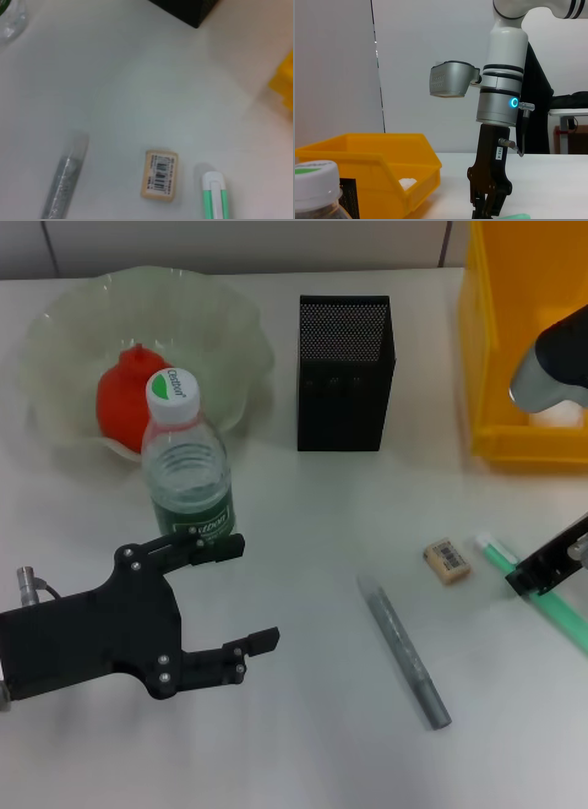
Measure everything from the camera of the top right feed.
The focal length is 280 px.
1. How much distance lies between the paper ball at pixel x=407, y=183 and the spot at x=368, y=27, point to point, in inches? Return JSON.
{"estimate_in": 21.5}
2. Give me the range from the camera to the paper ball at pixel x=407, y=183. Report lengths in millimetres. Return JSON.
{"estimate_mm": 474}
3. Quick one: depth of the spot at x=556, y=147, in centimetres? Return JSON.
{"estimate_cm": 242.8}
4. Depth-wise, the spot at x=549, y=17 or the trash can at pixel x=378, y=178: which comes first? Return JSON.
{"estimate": "trash can at pixel x=378, y=178"}
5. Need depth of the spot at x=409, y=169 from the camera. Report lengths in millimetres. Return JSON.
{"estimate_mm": 537}
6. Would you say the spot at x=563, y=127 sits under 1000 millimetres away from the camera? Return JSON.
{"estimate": false}
